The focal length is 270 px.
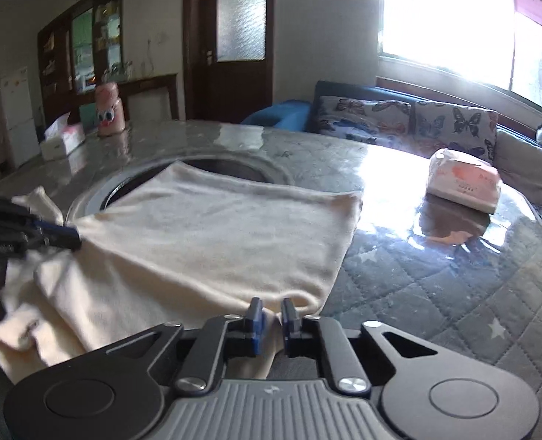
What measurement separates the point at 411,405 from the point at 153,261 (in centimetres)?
22.8

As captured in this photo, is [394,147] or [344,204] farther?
[394,147]

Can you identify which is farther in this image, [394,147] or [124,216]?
[394,147]

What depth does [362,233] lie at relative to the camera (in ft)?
0.897

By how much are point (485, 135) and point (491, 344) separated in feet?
6.001

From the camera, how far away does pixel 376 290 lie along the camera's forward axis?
206 millimetres

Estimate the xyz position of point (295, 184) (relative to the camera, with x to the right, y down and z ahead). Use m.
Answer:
(0.033, -0.048, 0.369)

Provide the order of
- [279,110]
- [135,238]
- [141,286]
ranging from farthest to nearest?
[279,110] → [135,238] → [141,286]

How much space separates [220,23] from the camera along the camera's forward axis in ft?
6.810

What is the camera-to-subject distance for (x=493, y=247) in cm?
25.3

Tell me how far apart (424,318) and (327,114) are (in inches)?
67.20

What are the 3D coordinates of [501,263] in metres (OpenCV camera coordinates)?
(0.266, 0.044, 0.228)

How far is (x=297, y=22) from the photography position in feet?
5.395

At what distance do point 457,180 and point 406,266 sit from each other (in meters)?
0.206

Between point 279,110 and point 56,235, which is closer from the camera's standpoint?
point 56,235

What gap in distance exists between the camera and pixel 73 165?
47.4cm

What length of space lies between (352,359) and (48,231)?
0.904ft

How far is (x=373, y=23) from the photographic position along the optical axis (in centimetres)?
147.9

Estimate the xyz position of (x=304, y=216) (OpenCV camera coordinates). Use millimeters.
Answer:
(36, -4, 290)

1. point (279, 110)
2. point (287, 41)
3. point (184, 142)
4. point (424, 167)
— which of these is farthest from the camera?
point (287, 41)

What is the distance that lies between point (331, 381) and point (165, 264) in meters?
0.201

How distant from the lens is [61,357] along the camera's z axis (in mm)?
125

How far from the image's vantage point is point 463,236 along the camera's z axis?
273 millimetres
